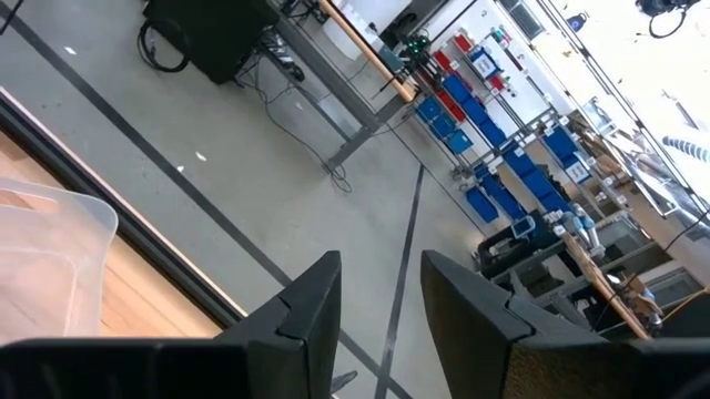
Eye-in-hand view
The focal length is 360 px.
- How far is the spot at (677, 324) from me, looking through this camera? No need to be exact.
- approximately 3.5 meters
- The spot at (480, 223) is it farther from camera than the spot at (127, 36)? True or false?
- true
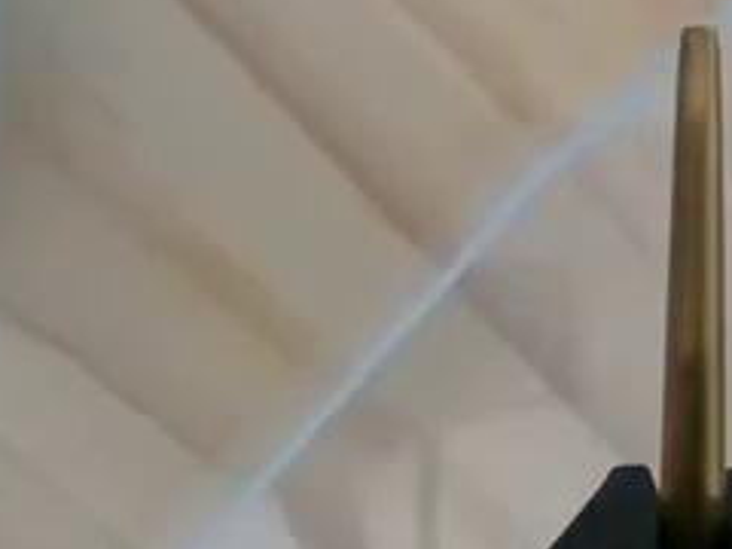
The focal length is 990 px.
- How far is the spot at (41, 184) from me, looking through this camera? No need to be exact.
- approximately 0.2 meters
- The spot at (663, 498) is it farther from camera than the spot at (394, 516)? True or false?
- false
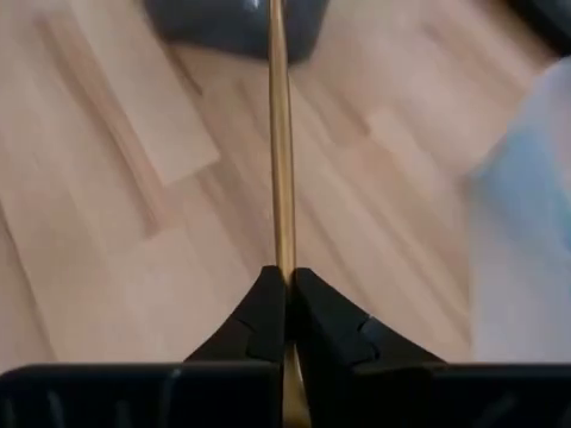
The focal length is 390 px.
- How far is the spot at (10, 167) from me, looking through this camera? No need to be exact.
- approximately 0.2 meters
- The spot at (175, 137) is it farther from camera than the spot at (413, 18)? True or false?
- false
